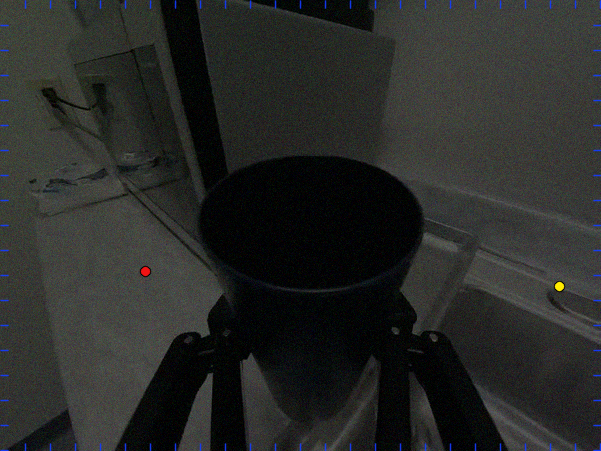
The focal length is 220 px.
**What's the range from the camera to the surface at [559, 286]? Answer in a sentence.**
The distance between the lens and the surface at [559, 286] is 32.5 cm.

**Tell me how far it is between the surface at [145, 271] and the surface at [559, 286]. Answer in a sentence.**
Going straight from the surface at [145, 271] to the surface at [559, 286] covers 63.6 cm.

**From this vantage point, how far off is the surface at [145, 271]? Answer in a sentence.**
By my estimate, the surface at [145, 271] is 34.0 cm from the camera.

